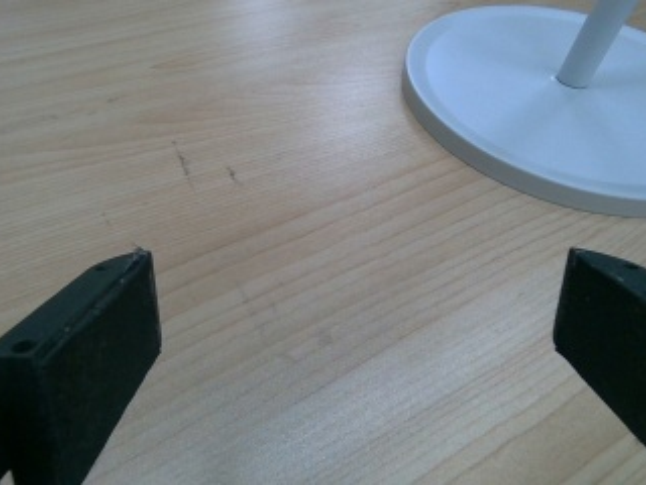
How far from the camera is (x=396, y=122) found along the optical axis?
258 millimetres

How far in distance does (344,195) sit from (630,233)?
0.138 meters

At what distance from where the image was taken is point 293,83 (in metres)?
0.277

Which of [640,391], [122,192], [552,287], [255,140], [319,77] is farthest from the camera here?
[319,77]

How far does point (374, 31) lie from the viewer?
327 mm

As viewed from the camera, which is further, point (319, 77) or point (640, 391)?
point (319, 77)

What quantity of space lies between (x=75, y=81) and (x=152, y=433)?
0.226 metres

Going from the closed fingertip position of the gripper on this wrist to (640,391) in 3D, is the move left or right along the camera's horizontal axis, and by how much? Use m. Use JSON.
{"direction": "right", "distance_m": 0.047}

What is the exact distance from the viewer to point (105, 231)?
195mm

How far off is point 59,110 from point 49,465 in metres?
0.244

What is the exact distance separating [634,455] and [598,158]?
0.145 m

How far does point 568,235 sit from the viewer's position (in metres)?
0.209

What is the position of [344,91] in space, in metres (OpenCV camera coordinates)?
(0.013, -0.094, 0.275)

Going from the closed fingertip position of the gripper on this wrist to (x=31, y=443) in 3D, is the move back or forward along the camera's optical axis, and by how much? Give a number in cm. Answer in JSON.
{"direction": "back", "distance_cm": 5.3}

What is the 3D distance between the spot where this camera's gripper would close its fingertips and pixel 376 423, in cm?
6.7

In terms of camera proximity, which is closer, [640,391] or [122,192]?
[640,391]

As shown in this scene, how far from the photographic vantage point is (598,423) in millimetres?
155

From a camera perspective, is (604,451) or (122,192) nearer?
(604,451)

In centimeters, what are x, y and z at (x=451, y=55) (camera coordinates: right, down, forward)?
(8.3, -12.1, 28.6)

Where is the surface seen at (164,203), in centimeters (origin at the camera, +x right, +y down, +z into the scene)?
(-7.6, -1.9, 20.8)

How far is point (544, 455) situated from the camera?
14.7 centimetres

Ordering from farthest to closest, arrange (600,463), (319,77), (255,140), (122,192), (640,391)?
(319,77) → (255,140) → (122,192) → (600,463) → (640,391)

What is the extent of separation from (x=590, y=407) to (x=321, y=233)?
12.3 centimetres

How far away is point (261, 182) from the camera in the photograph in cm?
22.0

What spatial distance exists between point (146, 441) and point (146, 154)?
0.479ft

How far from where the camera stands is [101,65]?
28.0cm

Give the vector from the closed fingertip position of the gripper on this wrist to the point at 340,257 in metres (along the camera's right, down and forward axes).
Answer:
(0.001, -0.001, 0.080)
